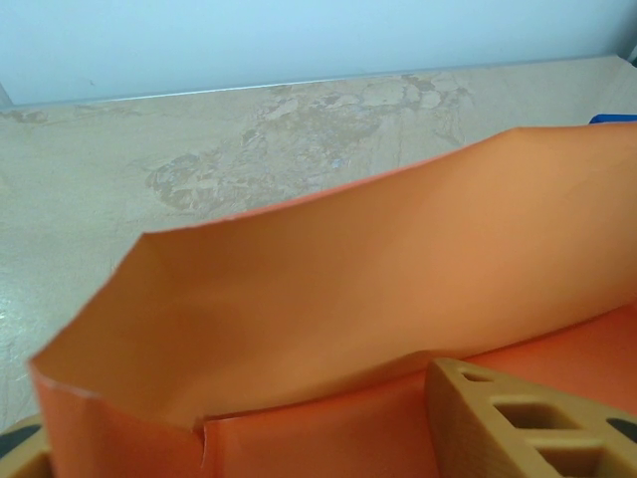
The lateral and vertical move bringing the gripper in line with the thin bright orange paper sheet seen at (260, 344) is 11 mm left and 21 mm up.
